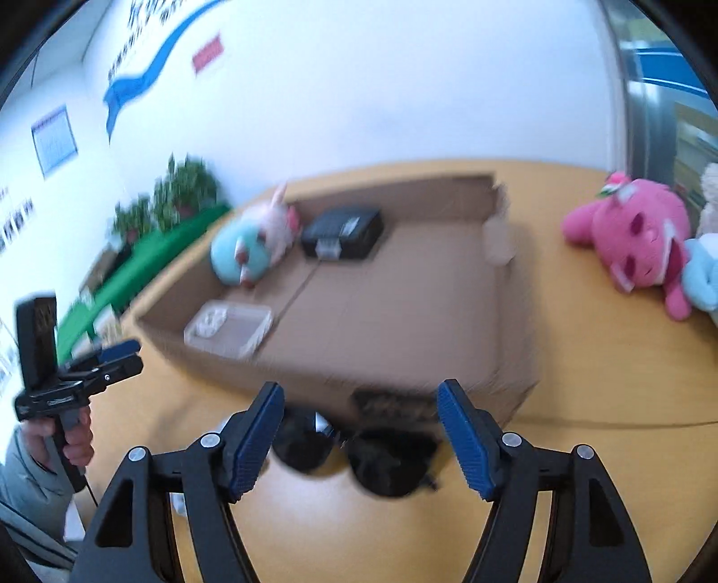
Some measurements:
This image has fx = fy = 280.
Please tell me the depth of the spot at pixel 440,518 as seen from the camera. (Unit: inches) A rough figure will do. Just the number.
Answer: 6
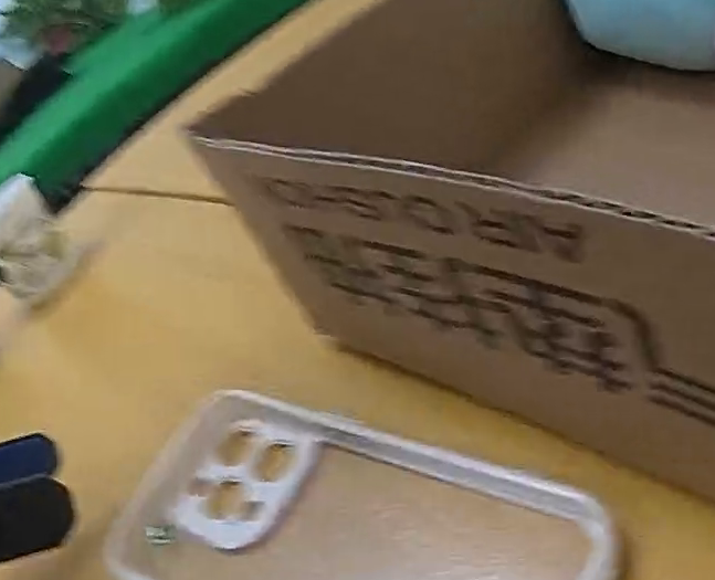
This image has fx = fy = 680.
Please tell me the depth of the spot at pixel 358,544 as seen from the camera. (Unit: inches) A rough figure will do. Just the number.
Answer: 7
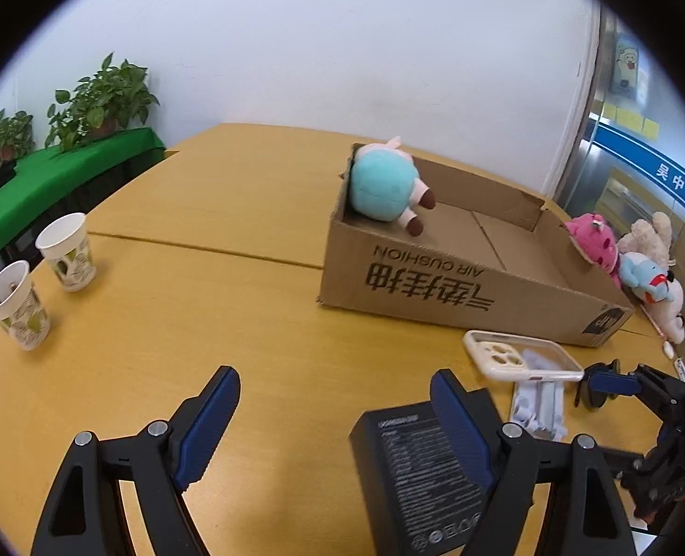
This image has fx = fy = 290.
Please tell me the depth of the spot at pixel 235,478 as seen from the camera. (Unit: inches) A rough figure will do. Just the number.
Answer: 6
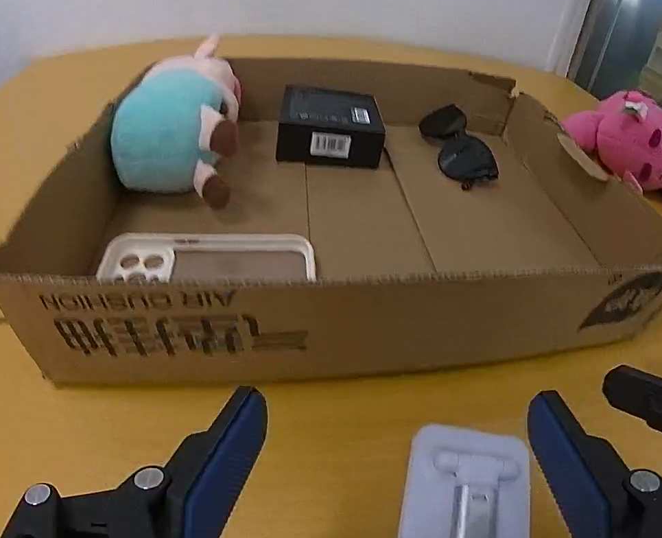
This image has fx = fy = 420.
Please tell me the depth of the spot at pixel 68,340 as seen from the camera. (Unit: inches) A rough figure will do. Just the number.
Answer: 7
